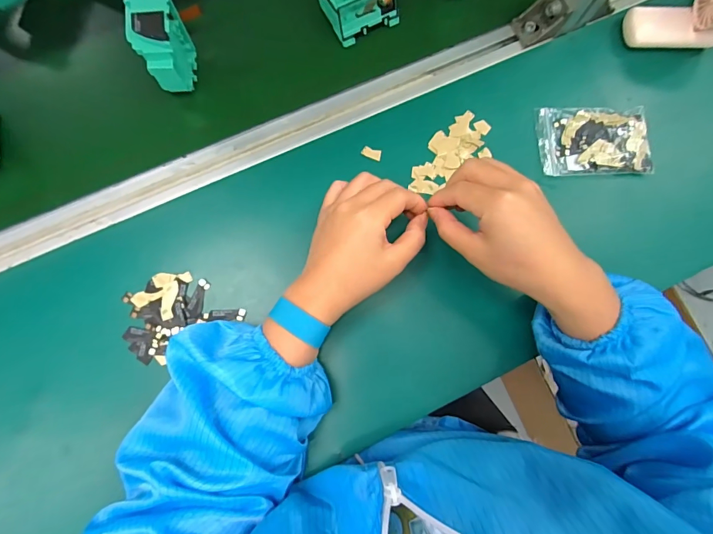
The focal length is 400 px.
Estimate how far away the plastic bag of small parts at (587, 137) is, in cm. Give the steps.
Edge pixels: (537, 143), (648, 140)
Actual size: about 11.8 cm
Apparent size = sqrt((648 - 537)^2 + (143 - 140)^2) = 111 px
Distance = focal length * actual size / apparent size = 400 * 11.8 / 111 = 42.5 cm
